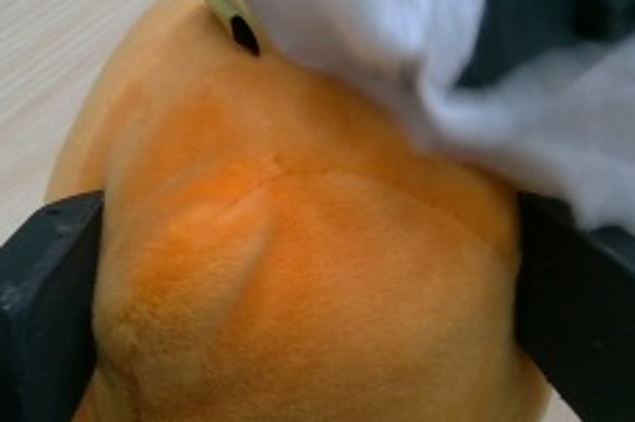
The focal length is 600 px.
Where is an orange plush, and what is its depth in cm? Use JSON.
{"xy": [318, 387], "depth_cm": 7.1}
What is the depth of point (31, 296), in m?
0.067
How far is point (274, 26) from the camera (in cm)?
7.6
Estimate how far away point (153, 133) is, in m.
0.084
